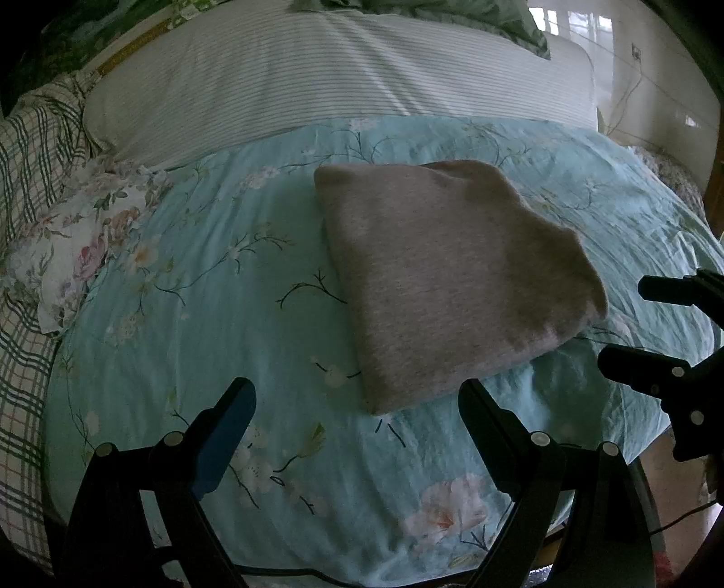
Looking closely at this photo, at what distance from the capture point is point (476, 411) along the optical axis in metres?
0.09

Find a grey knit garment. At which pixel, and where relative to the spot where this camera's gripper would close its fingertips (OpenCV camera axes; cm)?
(448, 281), offset (7.5, -5.3, 8.9)

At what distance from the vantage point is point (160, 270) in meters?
0.34

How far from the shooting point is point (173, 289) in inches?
12.25

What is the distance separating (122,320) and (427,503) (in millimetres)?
419

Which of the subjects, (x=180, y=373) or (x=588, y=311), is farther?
(x=180, y=373)

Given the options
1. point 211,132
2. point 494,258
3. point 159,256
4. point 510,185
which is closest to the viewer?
point 494,258

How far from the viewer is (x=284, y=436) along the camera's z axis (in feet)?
0.61

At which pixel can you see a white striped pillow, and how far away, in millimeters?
[317, 77], 426 millimeters

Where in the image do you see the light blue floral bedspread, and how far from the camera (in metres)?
(226, 294), 0.286 metres

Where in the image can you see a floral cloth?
(86, 244)

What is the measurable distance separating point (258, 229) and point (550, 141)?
0.61m

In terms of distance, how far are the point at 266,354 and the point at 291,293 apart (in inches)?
2.73

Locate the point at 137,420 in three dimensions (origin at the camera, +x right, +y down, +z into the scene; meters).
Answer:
(-0.227, 0.122, 0.204)

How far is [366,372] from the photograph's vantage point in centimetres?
19.8

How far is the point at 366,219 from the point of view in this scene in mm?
261

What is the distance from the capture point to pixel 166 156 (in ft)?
1.59

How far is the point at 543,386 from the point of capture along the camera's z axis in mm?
186

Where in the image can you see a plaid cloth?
(32, 149)

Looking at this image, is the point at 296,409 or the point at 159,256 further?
the point at 159,256

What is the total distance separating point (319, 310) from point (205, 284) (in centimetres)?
16.0

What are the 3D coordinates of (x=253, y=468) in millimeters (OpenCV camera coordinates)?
(-77, 124, 173)
